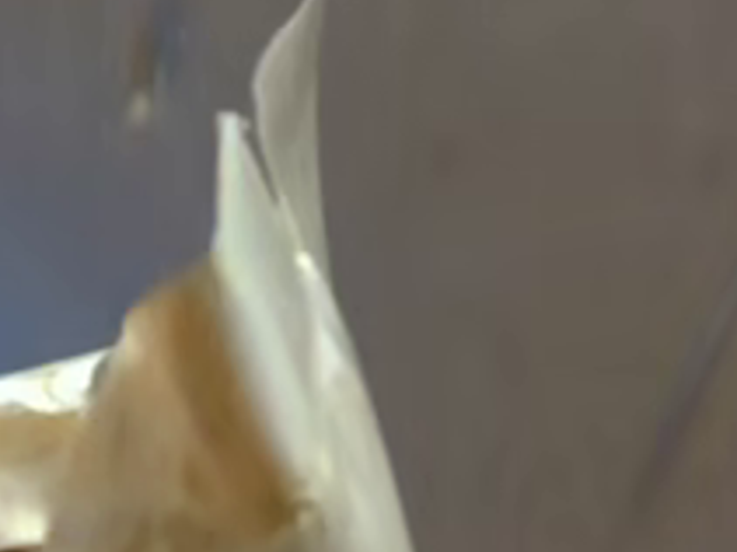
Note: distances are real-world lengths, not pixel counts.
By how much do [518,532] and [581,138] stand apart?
0.230 feet

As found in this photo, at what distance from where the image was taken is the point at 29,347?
18.6 centimetres

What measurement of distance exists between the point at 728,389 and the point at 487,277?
0.149 ft

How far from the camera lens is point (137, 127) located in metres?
0.176

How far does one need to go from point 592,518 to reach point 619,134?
0.068m

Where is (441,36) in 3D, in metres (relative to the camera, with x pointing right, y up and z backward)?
(0.010, 0.035, -0.175)

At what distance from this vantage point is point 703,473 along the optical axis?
203 mm

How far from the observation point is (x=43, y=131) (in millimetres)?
175

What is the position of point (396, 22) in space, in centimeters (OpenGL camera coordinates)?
(0.3, 3.7, -17.4)

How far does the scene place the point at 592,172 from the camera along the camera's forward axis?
18.4cm

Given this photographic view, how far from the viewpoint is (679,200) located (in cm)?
18.6

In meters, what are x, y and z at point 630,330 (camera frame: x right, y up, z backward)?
(0.042, -0.009, -0.193)

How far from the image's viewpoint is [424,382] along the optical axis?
19.3cm

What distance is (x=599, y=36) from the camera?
0.581 ft

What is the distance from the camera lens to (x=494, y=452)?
0.651 feet
